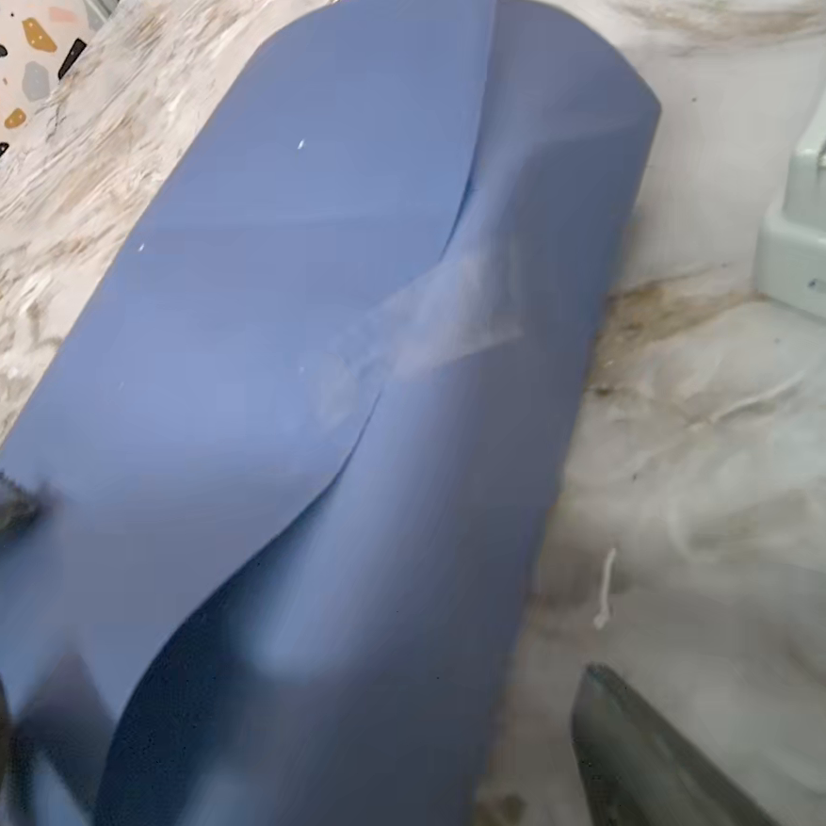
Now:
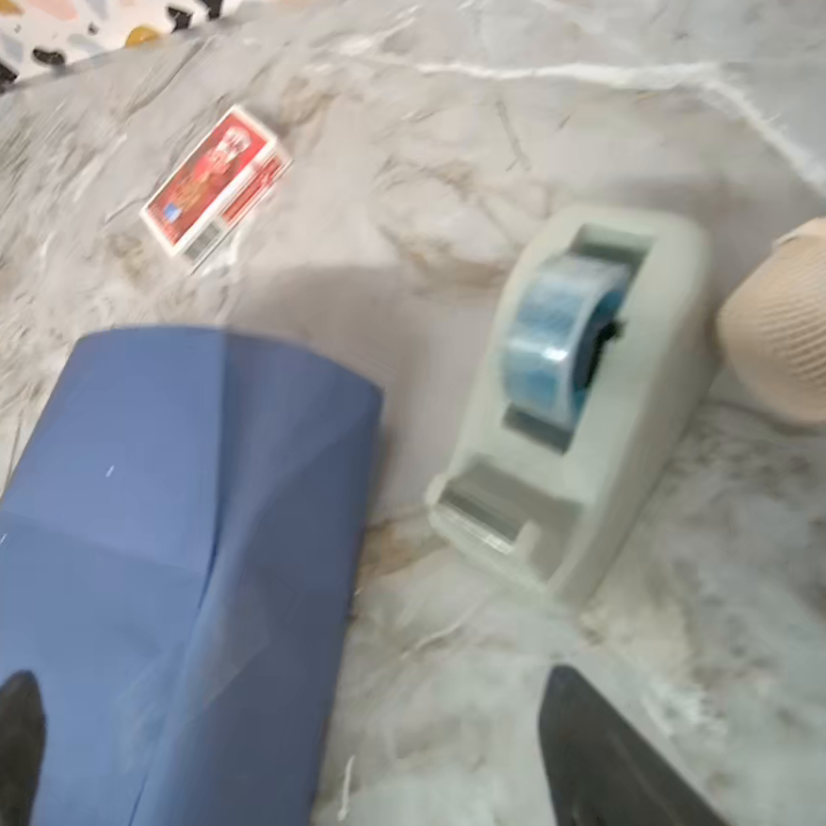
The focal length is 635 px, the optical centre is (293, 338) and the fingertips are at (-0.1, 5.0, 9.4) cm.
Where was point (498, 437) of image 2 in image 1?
out of view
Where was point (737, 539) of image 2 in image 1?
out of view
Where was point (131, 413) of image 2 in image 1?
[336, 81]
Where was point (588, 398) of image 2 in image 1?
out of view
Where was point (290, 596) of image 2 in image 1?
[552, 290]
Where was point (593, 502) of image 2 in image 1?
out of view
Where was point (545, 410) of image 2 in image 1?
out of view
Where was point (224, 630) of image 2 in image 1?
[482, 278]
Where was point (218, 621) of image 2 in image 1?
[476, 263]
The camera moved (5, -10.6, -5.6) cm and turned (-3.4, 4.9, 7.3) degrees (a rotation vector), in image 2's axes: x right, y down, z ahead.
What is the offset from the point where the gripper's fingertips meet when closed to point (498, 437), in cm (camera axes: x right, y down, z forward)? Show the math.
Match in image 1: out of view, so can't triangulate
Depth by eye ≈ 20.7 cm
Right of the camera ≈ 6.7 cm
Down from the camera ≈ 3.0 cm
Offset = (right, down, depth) − fingertips = (6.7, 3.0, 20.7) − (-0.1, 5.0, 9.4) = (6.8, -2.0, 11.3) cm
Between the fingers? no
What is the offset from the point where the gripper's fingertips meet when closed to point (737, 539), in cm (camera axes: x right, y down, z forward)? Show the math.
Match in image 1: out of view, so can't triangulate
Depth by eye ≈ 18.8 cm
Right of the camera ≈ 13.2 cm
Down from the camera ≈ 5.6 cm
Offset = (right, down, depth) − fingertips = (13.2, 5.6, 18.8) − (-0.1, 5.0, 9.4) = (13.3, 0.6, 9.4) cm
Between the fingers? no
